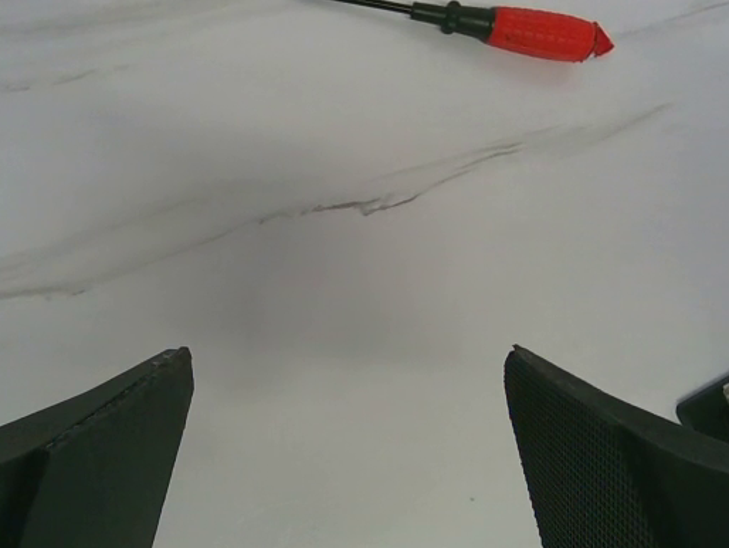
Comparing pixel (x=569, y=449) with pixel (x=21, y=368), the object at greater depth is pixel (x=21, y=368).
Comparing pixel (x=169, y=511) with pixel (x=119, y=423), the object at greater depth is pixel (x=169, y=511).
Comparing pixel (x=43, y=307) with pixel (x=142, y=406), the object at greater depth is pixel (x=43, y=307).
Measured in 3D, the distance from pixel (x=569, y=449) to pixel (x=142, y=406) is 0.087 meters.
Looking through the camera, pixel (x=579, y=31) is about 0.296 meters away.
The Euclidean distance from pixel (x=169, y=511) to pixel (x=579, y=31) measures 0.304 meters.
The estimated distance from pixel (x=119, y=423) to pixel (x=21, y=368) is 0.146 meters.
